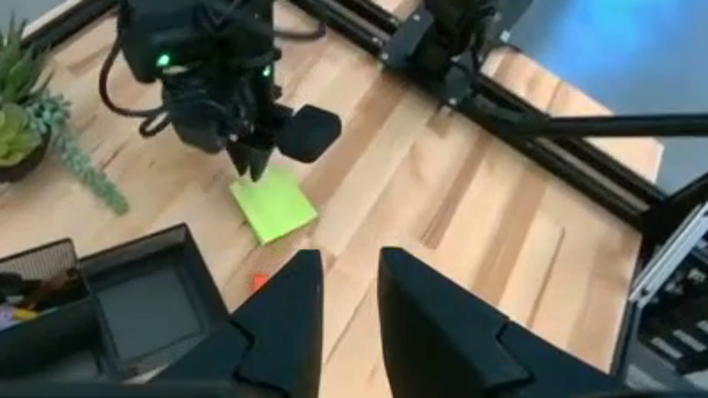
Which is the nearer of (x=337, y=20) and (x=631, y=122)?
(x=631, y=122)

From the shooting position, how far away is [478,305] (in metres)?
0.08

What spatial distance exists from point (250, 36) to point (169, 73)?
0.241ft

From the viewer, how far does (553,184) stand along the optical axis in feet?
2.60

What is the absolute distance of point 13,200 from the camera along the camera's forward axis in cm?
52.6

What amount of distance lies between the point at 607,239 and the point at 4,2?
175.7 centimetres

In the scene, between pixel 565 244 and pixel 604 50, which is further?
pixel 604 50

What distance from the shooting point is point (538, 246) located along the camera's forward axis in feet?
2.39

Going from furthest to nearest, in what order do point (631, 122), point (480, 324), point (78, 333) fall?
1. point (631, 122)
2. point (78, 333)
3. point (480, 324)

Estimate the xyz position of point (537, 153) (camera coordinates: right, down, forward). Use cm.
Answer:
(24.4, -6.3, 79.6)

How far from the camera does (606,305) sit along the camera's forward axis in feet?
2.36

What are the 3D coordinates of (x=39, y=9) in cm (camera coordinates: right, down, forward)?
(-96.6, -58.2, 165.2)

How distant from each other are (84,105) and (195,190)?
0.16 metres

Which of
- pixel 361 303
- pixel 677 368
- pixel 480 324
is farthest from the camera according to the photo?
pixel 677 368

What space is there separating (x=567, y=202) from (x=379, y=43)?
0.33 meters

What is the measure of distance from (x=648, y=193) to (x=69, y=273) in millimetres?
737

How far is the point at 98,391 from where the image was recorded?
1.35 inches

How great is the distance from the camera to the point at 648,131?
696 mm

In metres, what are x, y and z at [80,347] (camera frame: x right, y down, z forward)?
(-0.235, 0.128, 0.476)

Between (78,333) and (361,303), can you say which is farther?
(361,303)

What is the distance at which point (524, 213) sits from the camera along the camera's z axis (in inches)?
29.46

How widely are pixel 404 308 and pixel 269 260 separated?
1.695 feet

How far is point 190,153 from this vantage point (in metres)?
0.62
